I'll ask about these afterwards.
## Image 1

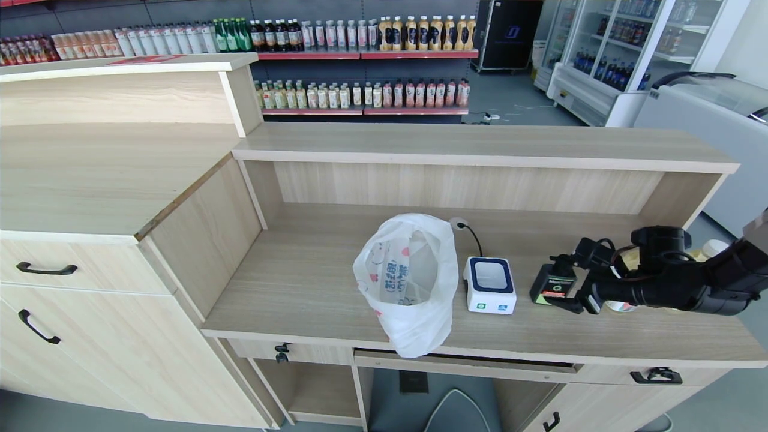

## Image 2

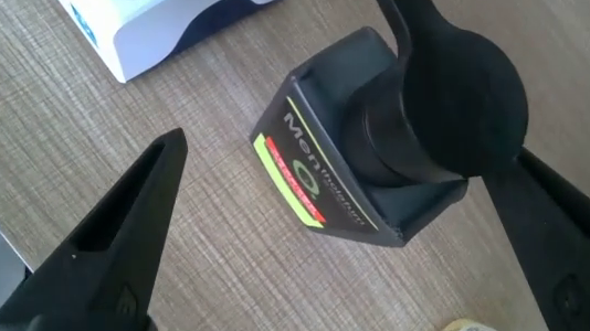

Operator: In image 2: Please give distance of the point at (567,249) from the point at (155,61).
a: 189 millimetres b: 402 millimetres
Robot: a
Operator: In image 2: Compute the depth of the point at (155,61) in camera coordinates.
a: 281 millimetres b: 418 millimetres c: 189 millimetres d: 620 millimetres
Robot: c
